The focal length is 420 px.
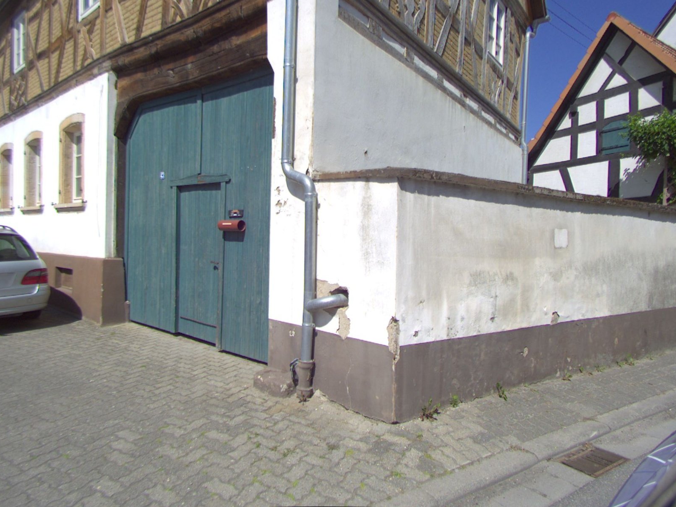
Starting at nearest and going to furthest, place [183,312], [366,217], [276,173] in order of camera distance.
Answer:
1. [366,217]
2. [276,173]
3. [183,312]

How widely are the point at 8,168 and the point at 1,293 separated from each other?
5993 millimetres

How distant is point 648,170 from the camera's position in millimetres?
8845

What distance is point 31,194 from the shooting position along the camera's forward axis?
8.89 meters

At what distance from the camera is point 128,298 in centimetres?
662

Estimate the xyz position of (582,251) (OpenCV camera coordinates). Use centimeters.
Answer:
(269, -2, 473)

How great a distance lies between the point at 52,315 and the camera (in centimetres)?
688

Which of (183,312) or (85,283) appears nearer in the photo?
(183,312)

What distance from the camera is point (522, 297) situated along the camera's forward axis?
163 inches

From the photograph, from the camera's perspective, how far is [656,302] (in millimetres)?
5685

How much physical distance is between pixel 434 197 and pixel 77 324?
5.65m

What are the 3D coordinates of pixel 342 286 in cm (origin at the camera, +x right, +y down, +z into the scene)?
(4, 28, 379)

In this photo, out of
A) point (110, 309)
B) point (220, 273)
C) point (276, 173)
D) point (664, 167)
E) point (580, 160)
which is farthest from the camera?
point (580, 160)

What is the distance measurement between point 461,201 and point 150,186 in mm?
4660

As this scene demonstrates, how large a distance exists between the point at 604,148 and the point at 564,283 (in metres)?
6.68

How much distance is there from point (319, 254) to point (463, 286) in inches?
51.0

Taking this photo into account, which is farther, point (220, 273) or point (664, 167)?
point (664, 167)

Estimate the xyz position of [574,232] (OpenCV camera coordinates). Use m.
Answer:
(2.57, -0.22, 4.65)

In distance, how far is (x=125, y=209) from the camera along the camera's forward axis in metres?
6.61

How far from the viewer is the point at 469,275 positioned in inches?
148

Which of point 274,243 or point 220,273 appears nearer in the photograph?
point 274,243

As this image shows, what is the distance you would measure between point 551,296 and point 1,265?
7.00 metres

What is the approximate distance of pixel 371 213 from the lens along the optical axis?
3.46 m
